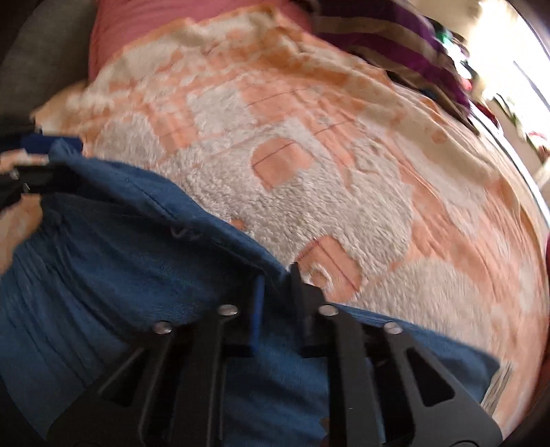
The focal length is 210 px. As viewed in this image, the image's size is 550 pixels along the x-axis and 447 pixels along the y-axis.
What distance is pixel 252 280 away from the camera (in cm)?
10.4

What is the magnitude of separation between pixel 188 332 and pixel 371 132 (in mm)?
266

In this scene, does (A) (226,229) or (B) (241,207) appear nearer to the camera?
(A) (226,229)

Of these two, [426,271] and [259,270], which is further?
[426,271]

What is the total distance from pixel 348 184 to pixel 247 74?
0.220m

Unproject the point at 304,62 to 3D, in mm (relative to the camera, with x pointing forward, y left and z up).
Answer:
(257, -46, 243)

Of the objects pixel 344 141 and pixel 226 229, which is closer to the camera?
pixel 226 229

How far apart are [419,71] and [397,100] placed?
244 mm

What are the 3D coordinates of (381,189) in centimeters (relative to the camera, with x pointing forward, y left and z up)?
(18.1, -10.0, 2.8)

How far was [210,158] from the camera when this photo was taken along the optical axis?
0.167 m

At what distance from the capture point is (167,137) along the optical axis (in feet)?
0.562

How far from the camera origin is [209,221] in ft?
0.351

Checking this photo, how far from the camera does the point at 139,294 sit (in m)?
0.100

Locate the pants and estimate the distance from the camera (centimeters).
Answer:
(137,275), 10.6 centimeters

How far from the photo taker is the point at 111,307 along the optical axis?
9.0 cm

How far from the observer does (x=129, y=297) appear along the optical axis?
3.82 inches

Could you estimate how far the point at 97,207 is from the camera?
111 millimetres
